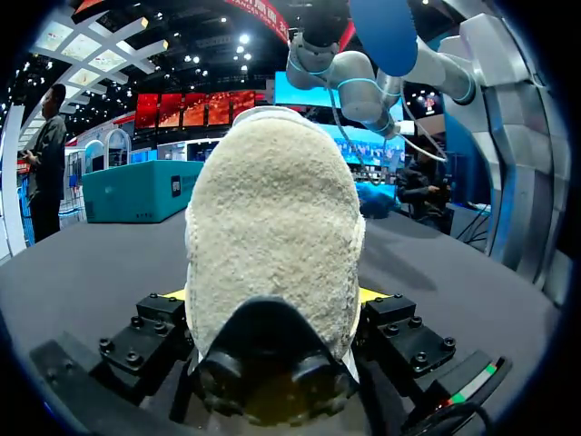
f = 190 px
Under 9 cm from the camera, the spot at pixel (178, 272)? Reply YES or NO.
NO.

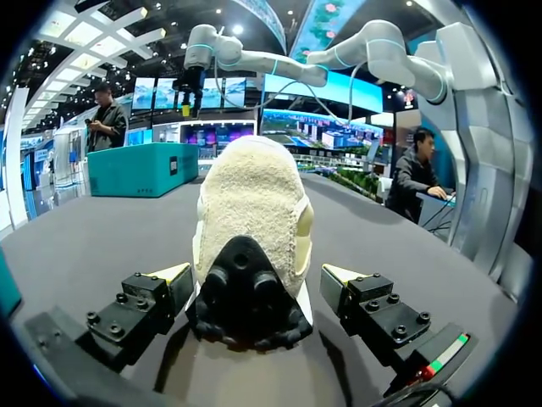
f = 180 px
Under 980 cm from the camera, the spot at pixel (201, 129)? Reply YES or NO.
YES.

